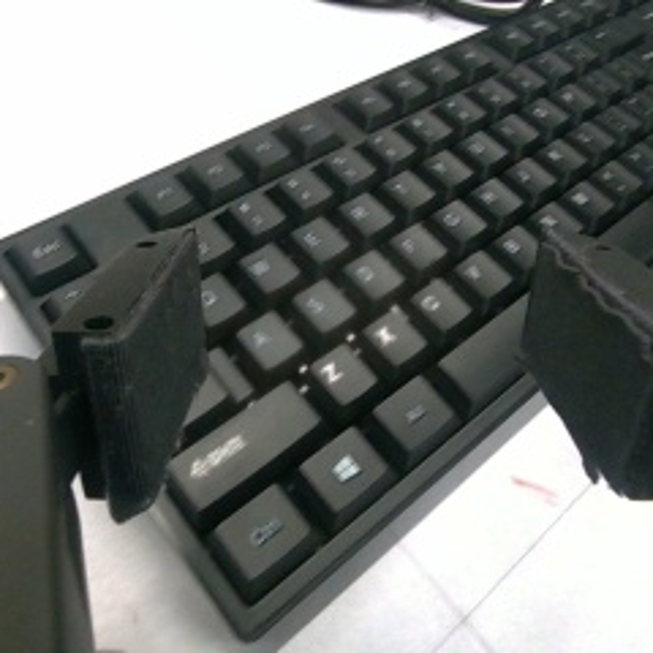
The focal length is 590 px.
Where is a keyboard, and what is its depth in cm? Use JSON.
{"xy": [608, 118], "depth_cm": 22.8}
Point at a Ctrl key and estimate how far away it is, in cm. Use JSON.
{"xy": [265, 537], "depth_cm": 13.0}
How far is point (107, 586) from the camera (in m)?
0.14
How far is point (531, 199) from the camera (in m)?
0.20
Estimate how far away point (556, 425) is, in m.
0.17
